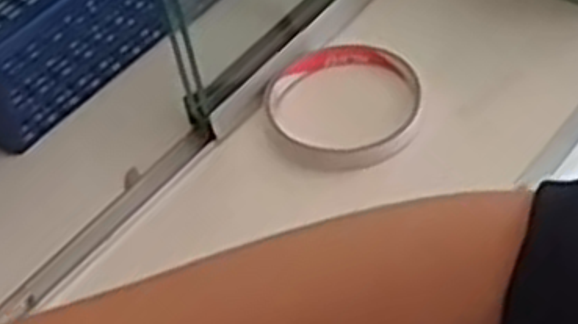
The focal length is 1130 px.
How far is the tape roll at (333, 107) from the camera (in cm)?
59.2
